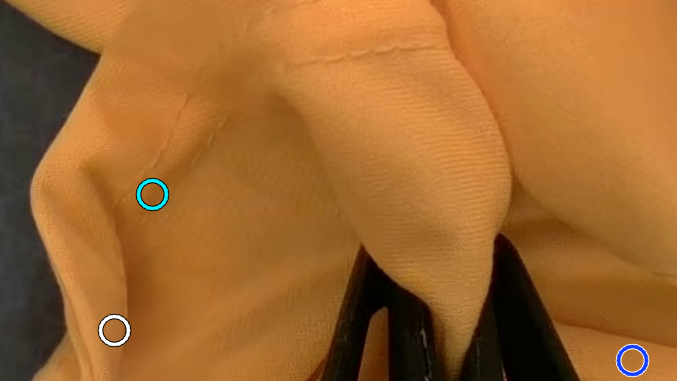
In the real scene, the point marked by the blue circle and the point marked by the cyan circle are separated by 81 mm, point to point.
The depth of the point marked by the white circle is 117 mm.
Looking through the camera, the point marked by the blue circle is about 126 mm away.
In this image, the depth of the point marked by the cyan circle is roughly 120 mm.
